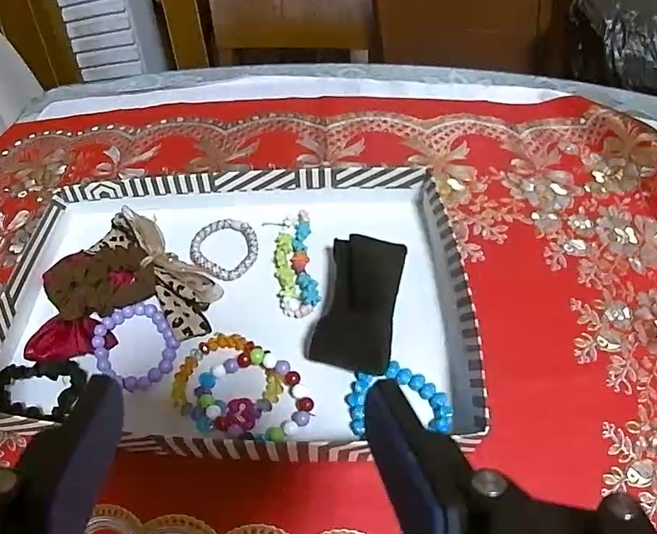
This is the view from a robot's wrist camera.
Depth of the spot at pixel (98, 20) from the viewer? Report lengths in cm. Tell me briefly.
The depth of the spot at pixel (98, 20) is 98.2 cm.
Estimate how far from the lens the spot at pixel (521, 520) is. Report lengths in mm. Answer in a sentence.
The distance from the camera to the spot at pixel (521, 520) is 72 mm.
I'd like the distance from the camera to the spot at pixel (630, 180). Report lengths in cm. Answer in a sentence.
The spot at pixel (630, 180) lies at roughly 42.7 cm from the camera.
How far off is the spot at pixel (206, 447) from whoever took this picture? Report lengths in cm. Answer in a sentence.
The spot at pixel (206, 447) appears at a camera distance of 24.9 cm.
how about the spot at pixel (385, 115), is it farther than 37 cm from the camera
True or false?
true
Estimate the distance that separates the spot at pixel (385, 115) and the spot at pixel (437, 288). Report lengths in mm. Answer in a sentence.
The straight-line distance between the spot at pixel (385, 115) and the spot at pixel (437, 288) is 249 mm.
